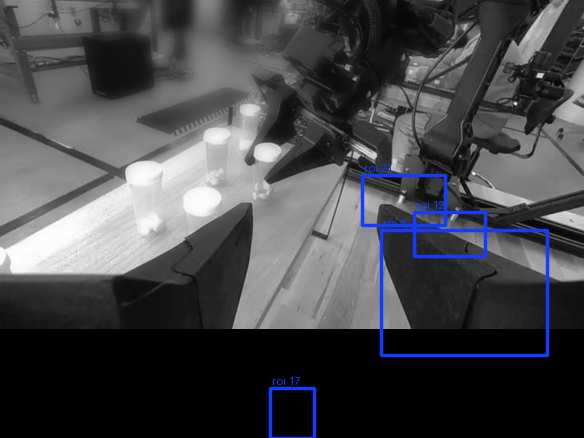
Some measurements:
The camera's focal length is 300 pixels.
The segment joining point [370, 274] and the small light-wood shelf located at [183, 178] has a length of 30.6 cm.
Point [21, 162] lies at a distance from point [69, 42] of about 162.4 cm.
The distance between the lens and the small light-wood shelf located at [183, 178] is 33.6 cm.
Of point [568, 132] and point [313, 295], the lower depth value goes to point [313, 295].
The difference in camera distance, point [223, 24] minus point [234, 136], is 575.5 cm.
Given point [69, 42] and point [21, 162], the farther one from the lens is point [69, 42].
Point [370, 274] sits 44.7 cm from the camera.
